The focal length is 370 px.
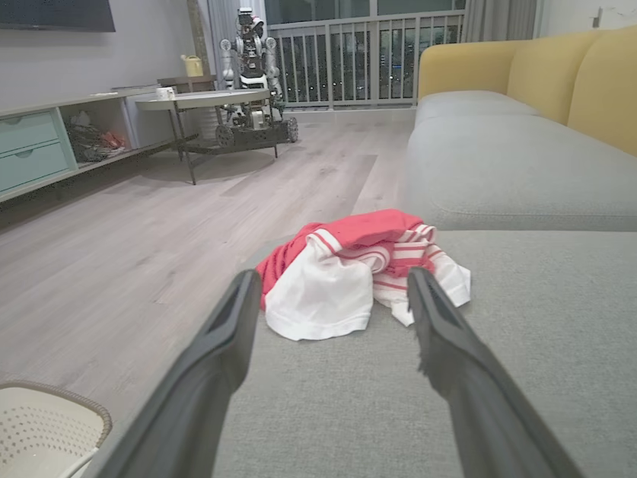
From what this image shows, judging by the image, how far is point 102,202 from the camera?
1.96m

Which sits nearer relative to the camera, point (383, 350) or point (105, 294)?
point (383, 350)

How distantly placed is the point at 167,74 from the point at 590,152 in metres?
3.06

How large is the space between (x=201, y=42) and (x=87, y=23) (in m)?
1.03

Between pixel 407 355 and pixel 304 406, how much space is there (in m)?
0.09

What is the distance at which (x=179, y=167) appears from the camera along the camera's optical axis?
2495mm

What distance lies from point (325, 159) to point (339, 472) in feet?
7.44

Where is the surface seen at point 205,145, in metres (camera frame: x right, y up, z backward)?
(-0.843, 0.694, -2.749)

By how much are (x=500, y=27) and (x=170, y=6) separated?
2.71 meters

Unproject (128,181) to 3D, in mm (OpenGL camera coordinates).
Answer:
(-1170, 354, -2280)

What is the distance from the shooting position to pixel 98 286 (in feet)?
3.96

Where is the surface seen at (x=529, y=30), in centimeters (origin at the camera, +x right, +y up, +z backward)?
(168.5, 167.8, -282.5)

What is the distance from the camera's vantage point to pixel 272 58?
283.8 centimetres

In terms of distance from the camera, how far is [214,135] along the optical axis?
3064 millimetres

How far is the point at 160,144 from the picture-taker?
248.1 cm

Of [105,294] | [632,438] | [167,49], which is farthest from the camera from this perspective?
[167,49]

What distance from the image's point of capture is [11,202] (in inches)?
82.48

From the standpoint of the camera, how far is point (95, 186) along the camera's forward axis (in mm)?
2245

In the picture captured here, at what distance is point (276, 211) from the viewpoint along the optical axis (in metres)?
1.64

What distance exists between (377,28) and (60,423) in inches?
144.25

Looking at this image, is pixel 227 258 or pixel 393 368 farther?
pixel 227 258

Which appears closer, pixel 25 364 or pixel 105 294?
pixel 25 364

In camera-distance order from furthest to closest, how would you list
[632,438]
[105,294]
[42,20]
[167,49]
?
[167,49] → [42,20] → [105,294] → [632,438]
